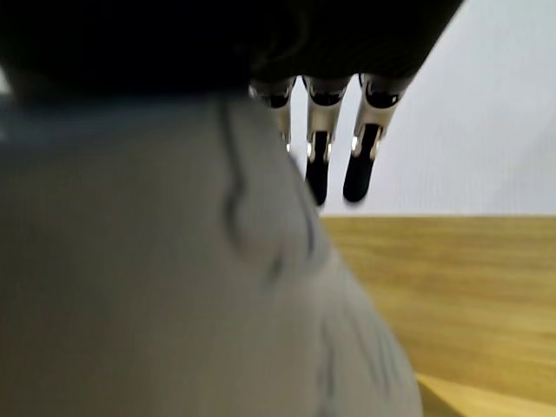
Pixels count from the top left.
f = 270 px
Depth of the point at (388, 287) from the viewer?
0.152 m
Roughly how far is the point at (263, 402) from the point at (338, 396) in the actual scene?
0.036 m
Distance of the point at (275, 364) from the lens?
0.063 m
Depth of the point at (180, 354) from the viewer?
0.061 m
